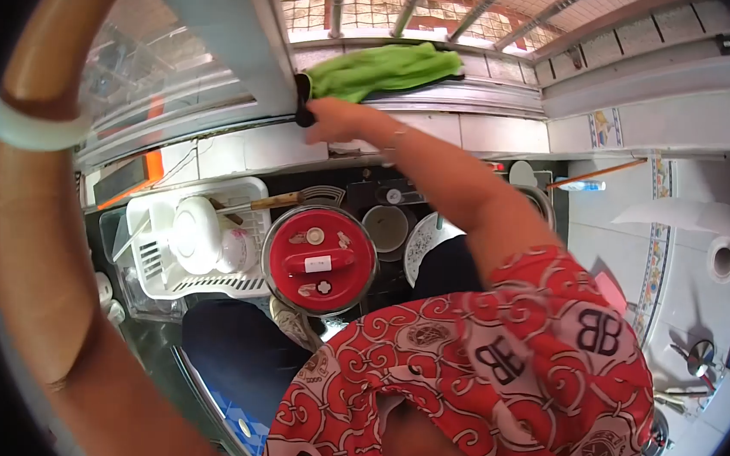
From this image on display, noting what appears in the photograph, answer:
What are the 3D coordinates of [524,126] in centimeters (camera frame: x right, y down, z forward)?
(34.0, -21.7, 46.1)

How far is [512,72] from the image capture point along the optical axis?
448 millimetres

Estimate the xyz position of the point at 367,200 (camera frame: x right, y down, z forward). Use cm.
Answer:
(0.6, -7.4, 71.0)

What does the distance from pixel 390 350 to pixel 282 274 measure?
21.1 cm

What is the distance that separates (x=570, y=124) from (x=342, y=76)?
460mm

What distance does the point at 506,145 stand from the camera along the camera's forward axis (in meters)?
0.47

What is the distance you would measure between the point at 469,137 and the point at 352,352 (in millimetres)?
416

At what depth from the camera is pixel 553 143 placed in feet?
1.51

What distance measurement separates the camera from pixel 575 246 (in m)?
0.78

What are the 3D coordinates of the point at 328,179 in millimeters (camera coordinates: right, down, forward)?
(-202, -269, 1445)

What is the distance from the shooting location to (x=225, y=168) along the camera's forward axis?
1.311 ft

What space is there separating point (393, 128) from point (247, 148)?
25.6cm

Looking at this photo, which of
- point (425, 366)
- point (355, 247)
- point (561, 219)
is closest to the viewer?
point (425, 366)

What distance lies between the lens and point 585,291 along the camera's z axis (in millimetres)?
153

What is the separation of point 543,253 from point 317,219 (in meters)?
0.31

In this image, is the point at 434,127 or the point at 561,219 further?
the point at 561,219

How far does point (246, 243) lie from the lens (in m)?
0.60

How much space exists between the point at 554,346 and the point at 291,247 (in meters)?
0.36

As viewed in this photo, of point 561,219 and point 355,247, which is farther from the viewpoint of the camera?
point 561,219

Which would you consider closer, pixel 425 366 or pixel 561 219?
pixel 425 366

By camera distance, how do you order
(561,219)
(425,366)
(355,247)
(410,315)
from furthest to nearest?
(561,219), (355,247), (410,315), (425,366)

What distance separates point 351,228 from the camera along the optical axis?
1.349 feet

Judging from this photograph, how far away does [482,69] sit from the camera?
0.44m
